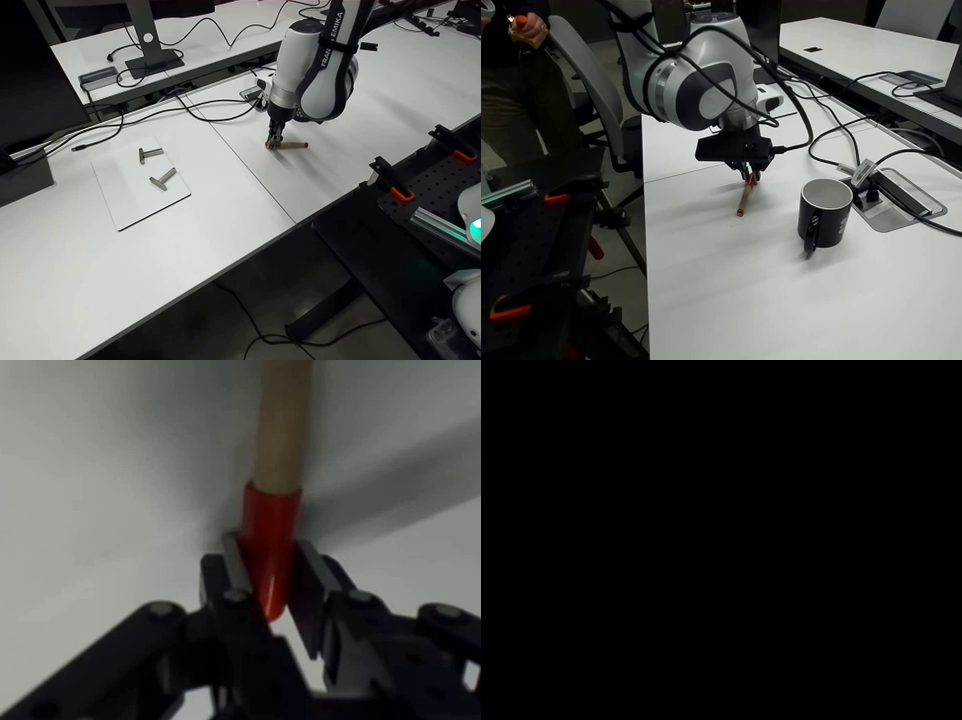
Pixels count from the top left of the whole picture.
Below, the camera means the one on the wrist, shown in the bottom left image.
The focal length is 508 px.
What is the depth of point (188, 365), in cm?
14.6
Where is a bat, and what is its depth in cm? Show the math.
Location: (285, 406)
Edges: (256, 440), (306, 445)
Size in pixels = √((306 - 256)² + (445 - 440)²) = 50 px
Real size ≈ 1.4 cm
Distance = focal length × real size / size in pixels = 508 × 1.4 / 50 = 14.2 cm
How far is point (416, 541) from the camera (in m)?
0.171
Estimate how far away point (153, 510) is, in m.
0.172
